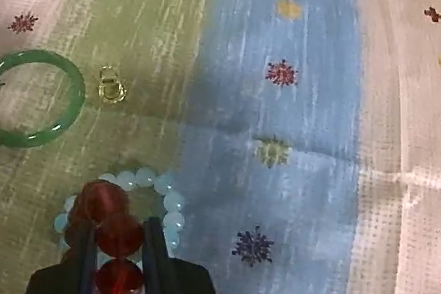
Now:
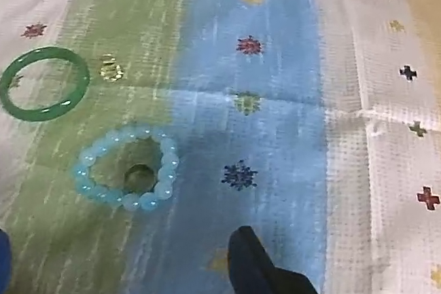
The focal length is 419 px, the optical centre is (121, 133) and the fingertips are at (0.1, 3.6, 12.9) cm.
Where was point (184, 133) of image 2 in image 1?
[194, 185]
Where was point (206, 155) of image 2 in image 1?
[218, 216]
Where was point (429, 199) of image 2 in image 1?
out of view
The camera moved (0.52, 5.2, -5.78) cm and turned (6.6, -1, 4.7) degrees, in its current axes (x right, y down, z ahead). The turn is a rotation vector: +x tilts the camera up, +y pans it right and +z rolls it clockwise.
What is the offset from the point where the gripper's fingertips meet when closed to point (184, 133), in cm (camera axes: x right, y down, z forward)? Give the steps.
Same point in image 1: (194, 185)
Lens distortion: small
With the camera's turn undone = (194, 185) rotated by (-6.6, 1, -4.7) degrees = (209, 228)
Disparity in y = 228 - 133 = 95 px
Pixels from centre = 228 - 133 = 95 px
Depth = (focal length * move down - pixels from centre * move ahead) / disparity = (419 * 5.2 - 95 * (-5.78)) / 95 = (2178.8 - (-549.1)) / 95 = 2727.9 / 95 = 28.7 cm
Right of the camera = (x - centre x) * depth / focal length = (184 - 121) * 28.7 / 419 = 4.3 cm
Down from the camera = (y - centre y) * depth / focal length = (133 - 133) * 28.7 / 419 = 0.0 cm
From the fingertips = (right, down, depth) - fingertips = (4.3, 0.0, 28.7) - (0.1, 3.6, 12.9) = (4.2, -3.6, 15.8) cm
If I closed now, would that point be between the fingertips? no
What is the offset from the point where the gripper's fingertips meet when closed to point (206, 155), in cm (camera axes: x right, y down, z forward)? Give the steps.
Same point in image 1: (218, 216)
Lens distortion: small
With the camera's turn undone = (218, 216) rotated by (-6.6, 1, -4.7) degrees = (237, 259)
Disparity in y = 259 - 155 = 104 px
Pixels from centre = 259 - 133 = 126 px
Depth = (focal length * move down - pixels from centre * move ahead) / disparity = (419 * 5.2 - 126 * (-5.78)) / 104 = (2178.8 - (-728.28)) / 104 = 2907.08 / 104 = 28.0 cm
Right of the camera = (x - centre x) * depth / focal length = (206 - 121) * 28.0 / 419 = 5.7 cm
Down from the camera = (y - centre y) * depth / focal length = (155 - 133) * 28.0 / 419 = 1.5 cm
From the fingertips = (right, down, depth) - fingertips = (5.7, 1.5, 28.0) - (0.1, 3.6, 12.9) = (5.6, -2.1, 15.1) cm
If I closed now, would that point be between the fingertips? no
